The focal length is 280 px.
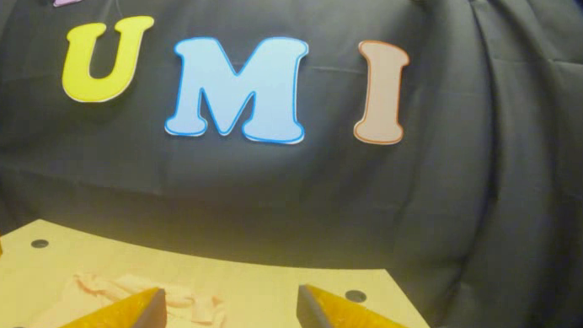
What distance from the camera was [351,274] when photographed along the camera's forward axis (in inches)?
25.41

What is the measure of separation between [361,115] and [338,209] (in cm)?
27.0

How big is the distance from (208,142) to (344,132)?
0.332 m

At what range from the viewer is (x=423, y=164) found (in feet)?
2.208

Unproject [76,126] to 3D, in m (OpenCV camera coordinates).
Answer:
(-0.602, -0.134, 0.581)

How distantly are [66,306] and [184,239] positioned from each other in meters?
0.369

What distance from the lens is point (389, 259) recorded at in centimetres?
69.8

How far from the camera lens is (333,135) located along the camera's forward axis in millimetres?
651

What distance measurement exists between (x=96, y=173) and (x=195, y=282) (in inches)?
17.17

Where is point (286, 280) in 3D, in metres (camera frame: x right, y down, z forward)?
(-0.002, 0.310, 0.586)

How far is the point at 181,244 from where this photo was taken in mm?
633

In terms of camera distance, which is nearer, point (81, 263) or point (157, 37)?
point (81, 263)

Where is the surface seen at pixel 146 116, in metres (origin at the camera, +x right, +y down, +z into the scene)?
(-0.366, -0.143, 0.608)

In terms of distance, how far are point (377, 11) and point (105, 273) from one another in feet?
3.445

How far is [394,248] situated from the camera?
0.693 m

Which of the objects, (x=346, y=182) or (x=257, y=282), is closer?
(x=257, y=282)

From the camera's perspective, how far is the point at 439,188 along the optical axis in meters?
0.682

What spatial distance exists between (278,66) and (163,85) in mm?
298

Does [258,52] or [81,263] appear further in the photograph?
[258,52]

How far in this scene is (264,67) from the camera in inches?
24.74

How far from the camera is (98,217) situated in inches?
23.65
